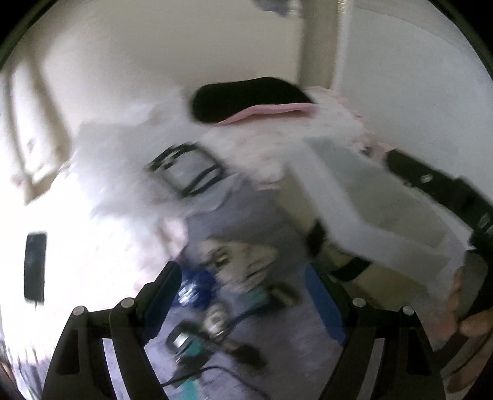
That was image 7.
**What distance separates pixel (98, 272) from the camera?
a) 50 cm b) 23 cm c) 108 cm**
b

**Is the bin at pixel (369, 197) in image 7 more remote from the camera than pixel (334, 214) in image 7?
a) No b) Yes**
b

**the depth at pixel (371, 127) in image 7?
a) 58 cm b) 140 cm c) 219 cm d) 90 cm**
a

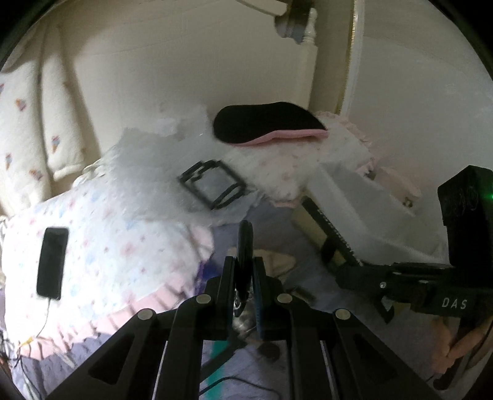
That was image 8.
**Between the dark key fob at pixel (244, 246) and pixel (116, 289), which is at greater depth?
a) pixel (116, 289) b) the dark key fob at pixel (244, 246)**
a

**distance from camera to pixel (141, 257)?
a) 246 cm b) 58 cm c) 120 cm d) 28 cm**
d

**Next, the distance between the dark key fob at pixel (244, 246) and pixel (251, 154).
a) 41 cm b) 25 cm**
a

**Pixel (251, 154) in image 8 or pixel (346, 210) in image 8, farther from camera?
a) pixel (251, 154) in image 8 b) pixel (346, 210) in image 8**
a

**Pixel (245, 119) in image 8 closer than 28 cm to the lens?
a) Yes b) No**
b

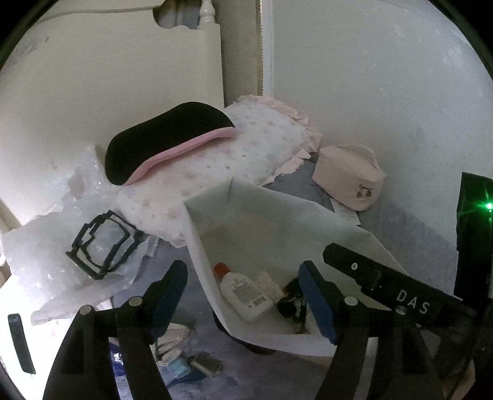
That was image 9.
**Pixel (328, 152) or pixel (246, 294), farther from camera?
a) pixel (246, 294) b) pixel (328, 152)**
b

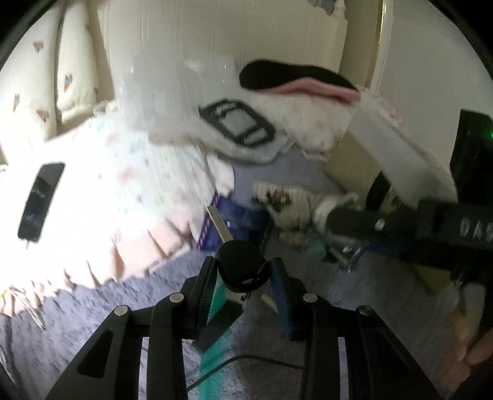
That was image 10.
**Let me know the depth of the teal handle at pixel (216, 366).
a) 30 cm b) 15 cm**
b

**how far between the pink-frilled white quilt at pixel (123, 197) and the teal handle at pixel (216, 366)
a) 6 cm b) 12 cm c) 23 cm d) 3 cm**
c

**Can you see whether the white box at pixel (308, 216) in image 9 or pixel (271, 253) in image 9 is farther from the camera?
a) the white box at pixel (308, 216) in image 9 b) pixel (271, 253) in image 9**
b

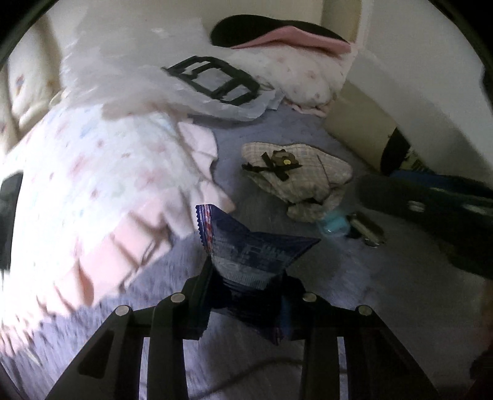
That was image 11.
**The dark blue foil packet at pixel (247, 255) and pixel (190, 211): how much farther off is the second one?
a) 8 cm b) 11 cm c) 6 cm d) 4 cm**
a

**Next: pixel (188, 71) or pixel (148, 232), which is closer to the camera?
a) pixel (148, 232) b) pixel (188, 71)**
a

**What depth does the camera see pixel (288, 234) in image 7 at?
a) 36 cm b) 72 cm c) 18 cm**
a

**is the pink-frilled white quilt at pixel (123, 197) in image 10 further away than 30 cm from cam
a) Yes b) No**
b

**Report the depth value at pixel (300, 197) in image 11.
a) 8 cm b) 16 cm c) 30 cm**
b

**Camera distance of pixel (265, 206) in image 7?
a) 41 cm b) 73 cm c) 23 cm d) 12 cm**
a

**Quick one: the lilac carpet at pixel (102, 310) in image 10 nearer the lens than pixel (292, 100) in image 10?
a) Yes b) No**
a

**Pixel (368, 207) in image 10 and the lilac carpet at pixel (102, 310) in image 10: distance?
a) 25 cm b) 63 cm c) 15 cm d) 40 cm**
d

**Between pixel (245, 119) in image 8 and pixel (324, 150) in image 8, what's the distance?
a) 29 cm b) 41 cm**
a

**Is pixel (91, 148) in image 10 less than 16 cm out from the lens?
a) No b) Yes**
a

